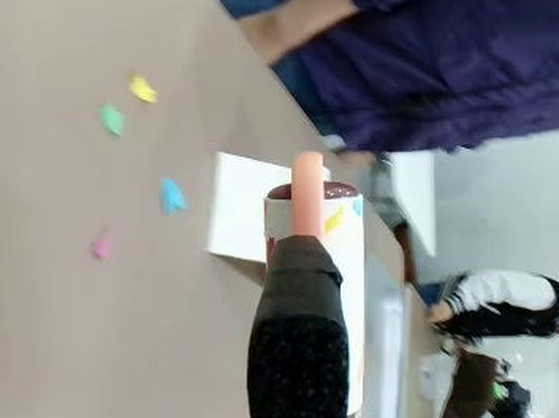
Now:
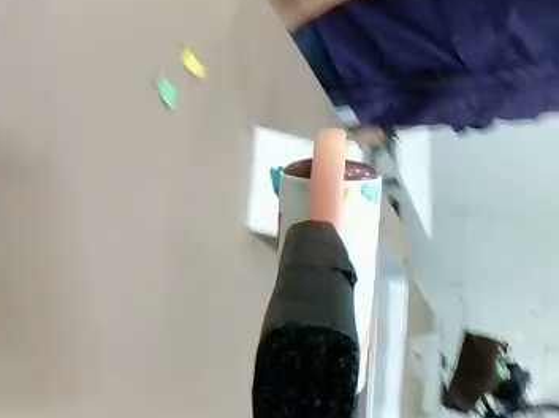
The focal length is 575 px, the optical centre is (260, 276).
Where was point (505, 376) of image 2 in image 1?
[504, 395]
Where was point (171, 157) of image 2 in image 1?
[120, 183]
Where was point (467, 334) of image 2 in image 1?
[464, 354]
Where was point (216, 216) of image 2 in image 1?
[172, 240]
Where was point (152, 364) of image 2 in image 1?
[99, 388]
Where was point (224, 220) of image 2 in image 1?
[181, 244]
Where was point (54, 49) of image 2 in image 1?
out of view
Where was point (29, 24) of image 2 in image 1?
out of view
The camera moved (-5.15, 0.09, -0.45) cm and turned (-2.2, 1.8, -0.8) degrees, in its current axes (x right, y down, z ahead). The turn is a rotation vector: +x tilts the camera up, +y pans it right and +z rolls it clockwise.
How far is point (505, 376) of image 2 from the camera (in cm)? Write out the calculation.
Match in image 1: (504, 395)
Lens distortion: too large to triangulate
Depth ≈ 109.3 cm
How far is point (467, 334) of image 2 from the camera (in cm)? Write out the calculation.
Match in image 1: (464, 354)
Lens distortion: too large to triangulate
Depth ≈ 108.1 cm
